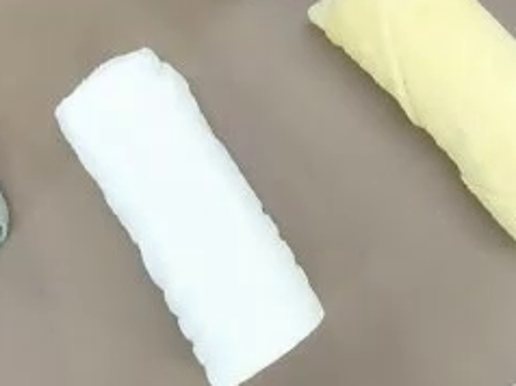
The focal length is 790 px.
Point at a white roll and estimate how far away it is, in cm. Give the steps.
Position in the image: (220, 263)
Edges: (103, 66), (274, 358)
Size in pixels = sqrt((274 - 103)**2 + (358 - 66)**2) = 338 px
Real size ~ 20.6 cm
Depth = focal length * real size / size in pixels = 790 * 20.6 / 338 = 48.1 cm
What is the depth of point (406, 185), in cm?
52.2
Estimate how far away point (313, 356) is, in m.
0.539
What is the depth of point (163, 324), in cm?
55.3
